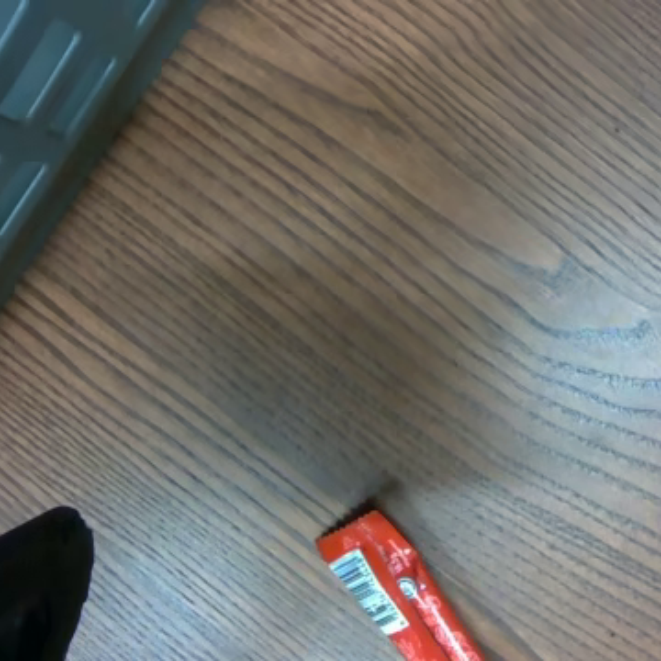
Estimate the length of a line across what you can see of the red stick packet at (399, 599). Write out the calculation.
Real span ≈ 2.6 cm
Edge pixels: (375, 619), (429, 575)
Apparent span = √((429 − 375)² + (619 − 575)²) = 70 px
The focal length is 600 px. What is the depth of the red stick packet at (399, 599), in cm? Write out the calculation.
Depth = focal length × real span ÷ apparent span = 600 × 2.6 ÷ 70 = 22.3 cm
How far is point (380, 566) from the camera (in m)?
0.22
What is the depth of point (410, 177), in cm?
21.7
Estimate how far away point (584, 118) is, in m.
0.21
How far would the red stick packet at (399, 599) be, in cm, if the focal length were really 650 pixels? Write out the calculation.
Depth = focal length × real span ÷ apparent span = 650 × 2.6 ÷ 70 = 24.1 cm
